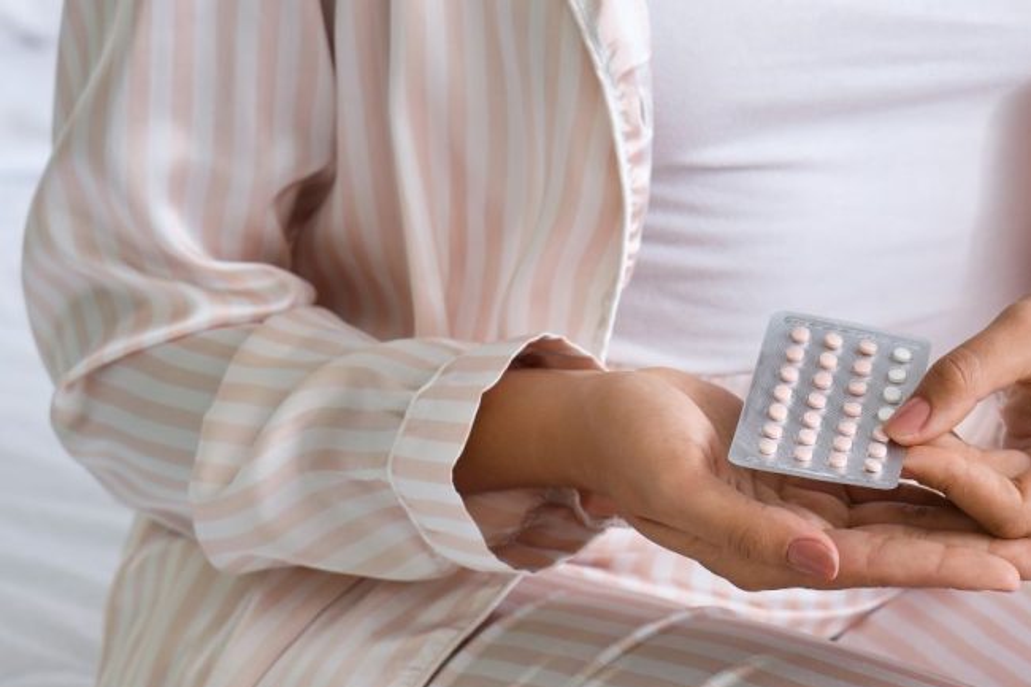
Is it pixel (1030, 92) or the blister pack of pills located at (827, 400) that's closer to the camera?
the blister pack of pills located at (827, 400)
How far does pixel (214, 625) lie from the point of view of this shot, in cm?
about 101.3cm
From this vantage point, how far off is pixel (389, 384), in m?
about 0.958m
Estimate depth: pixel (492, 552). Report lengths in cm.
about 95.3cm
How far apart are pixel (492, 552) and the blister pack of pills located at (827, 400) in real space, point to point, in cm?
about 11.7cm
